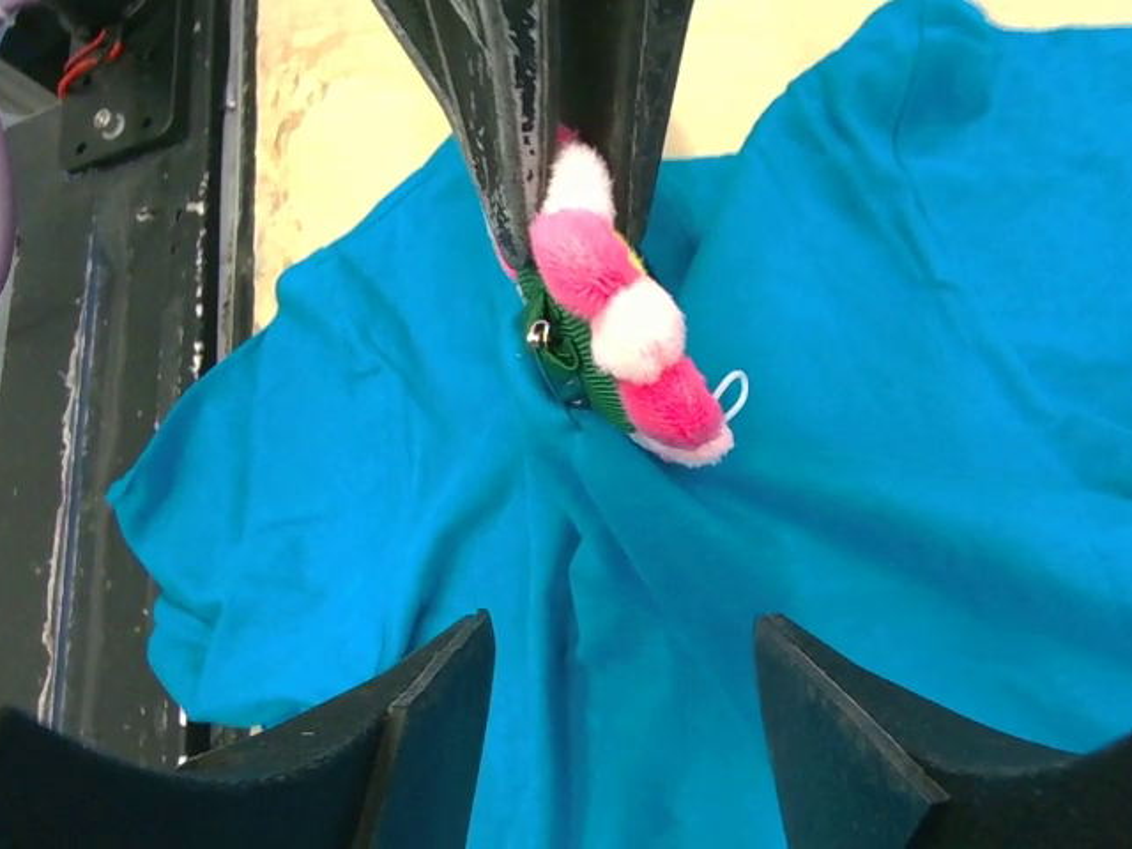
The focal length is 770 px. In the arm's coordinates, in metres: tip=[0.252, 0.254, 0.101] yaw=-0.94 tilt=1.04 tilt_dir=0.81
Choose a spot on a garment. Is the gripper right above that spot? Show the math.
Garment: pixel (1021, 354)
Spot straight below the gripper: (713, 632)
Offset right in the image ≈ 0.095 m
Offset up in the image ≈ 0.077 m
Image right, in the arm's axes = (cos(yaw), sin(yaw)) = (cos(-0.94), sin(-0.94)) = (0.590, -0.808)
Image up, in the arm's axes = (-sin(yaw), cos(yaw)) = (0.808, 0.590)
Move = offset right × image right + offset up × image up = 0.095 × (0.590, -0.808) + 0.077 × (0.808, 0.590) = (0.118, -0.031) m
Target = tip + move = (0.252, 0.254) + (0.118, -0.031) = (0.370, 0.223) m
Length of the move = √(0.118² + (-0.031)²) = 0.122 m
Lined up (within 0.02 m)? 0.122 ≥ 0.02, so no
